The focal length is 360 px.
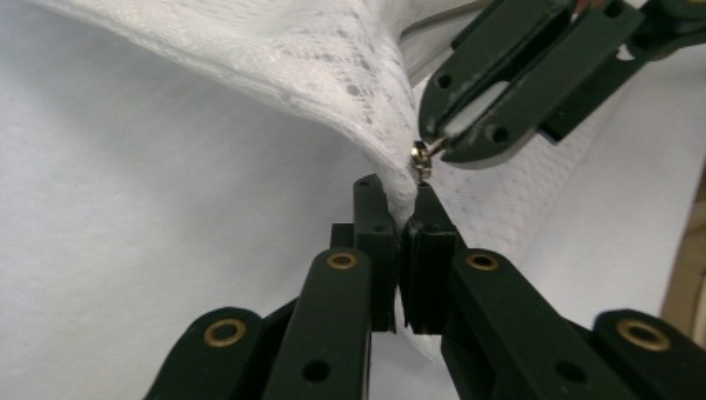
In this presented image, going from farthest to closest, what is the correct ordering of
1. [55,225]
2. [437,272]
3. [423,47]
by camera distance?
[423,47]
[55,225]
[437,272]

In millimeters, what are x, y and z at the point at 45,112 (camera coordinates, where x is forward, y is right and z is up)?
(102, -88, 25)

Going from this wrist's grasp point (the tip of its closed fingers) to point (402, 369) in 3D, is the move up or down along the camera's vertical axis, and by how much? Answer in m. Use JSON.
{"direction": "down", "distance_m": 0.053}

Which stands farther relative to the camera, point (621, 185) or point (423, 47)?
point (621, 185)

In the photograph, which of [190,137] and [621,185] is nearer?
[190,137]

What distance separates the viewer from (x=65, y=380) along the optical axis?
0.293 feet

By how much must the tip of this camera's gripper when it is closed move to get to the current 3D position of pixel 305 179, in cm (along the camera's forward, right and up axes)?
(1.1, -2.6, 0.9)

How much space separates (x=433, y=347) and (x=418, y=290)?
0.062 meters

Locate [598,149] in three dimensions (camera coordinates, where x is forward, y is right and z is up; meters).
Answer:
(0.176, 0.121, 0.025)

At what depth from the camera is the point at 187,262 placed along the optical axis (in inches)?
4.11

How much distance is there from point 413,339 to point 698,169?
0.655 ft

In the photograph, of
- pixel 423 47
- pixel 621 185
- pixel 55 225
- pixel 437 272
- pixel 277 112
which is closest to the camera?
pixel 437 272

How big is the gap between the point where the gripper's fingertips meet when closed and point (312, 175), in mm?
29

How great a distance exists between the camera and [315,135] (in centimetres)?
12.7

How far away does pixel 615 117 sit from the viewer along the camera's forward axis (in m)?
0.186

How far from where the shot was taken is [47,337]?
9.0 cm

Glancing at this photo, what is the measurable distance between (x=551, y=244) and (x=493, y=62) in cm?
10.6

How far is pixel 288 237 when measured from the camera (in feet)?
0.380

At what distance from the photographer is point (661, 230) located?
6.96 inches

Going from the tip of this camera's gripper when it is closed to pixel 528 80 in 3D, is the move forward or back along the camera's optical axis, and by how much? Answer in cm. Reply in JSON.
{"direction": "back", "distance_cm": 4.2}

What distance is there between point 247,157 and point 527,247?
114mm

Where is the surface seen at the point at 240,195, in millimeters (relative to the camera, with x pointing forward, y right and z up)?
(114, -36, 1)

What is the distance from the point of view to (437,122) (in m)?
0.075

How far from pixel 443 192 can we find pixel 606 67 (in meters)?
0.070

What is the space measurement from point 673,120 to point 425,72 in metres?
0.158

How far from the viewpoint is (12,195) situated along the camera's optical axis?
0.095m

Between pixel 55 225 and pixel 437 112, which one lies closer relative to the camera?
pixel 437 112
